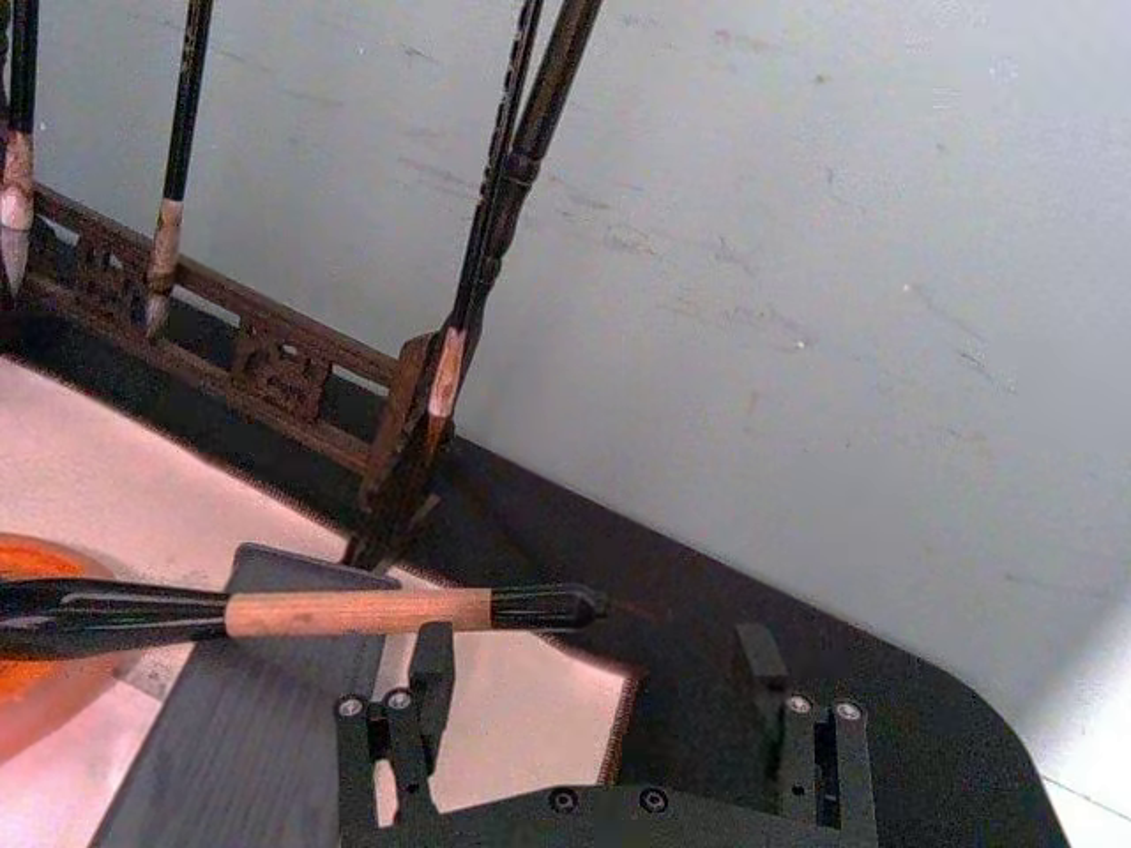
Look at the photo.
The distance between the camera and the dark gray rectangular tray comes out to 20.5 centimetres.
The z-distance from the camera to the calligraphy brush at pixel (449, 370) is 28.0 centimetres.
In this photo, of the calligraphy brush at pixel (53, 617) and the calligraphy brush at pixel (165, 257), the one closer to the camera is the calligraphy brush at pixel (53, 617).
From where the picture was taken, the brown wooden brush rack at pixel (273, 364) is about 31.9 centimetres away.
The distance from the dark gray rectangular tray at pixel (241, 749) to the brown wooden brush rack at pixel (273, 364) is 17.3 centimetres.
